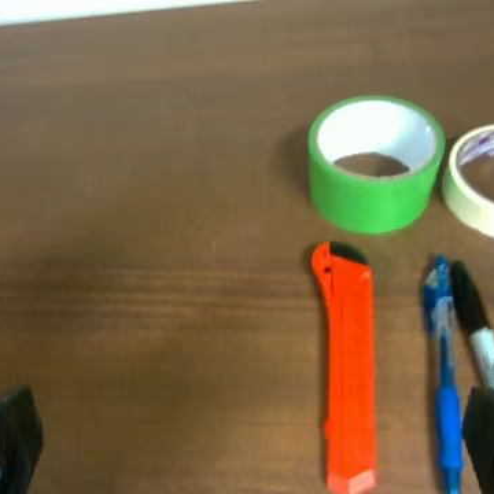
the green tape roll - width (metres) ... 0.083
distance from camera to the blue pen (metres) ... 0.279
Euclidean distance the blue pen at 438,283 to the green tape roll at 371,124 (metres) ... 0.134
